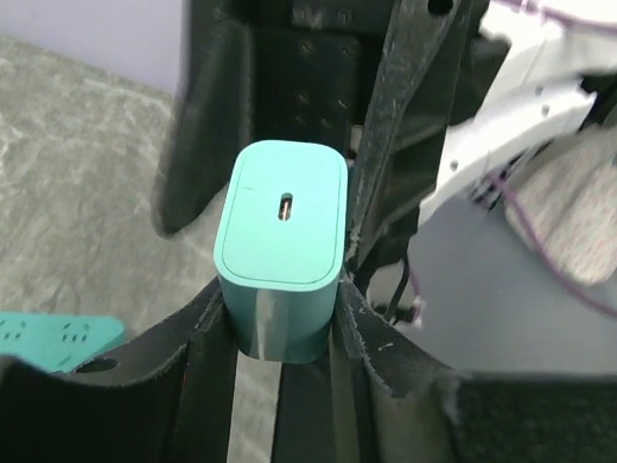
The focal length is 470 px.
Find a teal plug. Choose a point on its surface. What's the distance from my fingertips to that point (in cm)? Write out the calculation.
Where the fingertips would meet: pixel (287, 281), depth ≈ 14.9 cm
Teal plug: pixel (284, 234), depth ≈ 10.0 cm
Ahead = object depth - fingertip depth = 10.0 - 14.9 = -4.9 cm
Right of the fingertips ≈ 0.1 cm
Down from the fingertips ≈ -1.6 cm
Straight-line distance = √(ahead² + right² + down²) = √((-4.9)² + 0.1² + (-1.6)²) = 5.2 cm
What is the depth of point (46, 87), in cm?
56.6
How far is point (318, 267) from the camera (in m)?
0.096
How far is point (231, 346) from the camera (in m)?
0.086
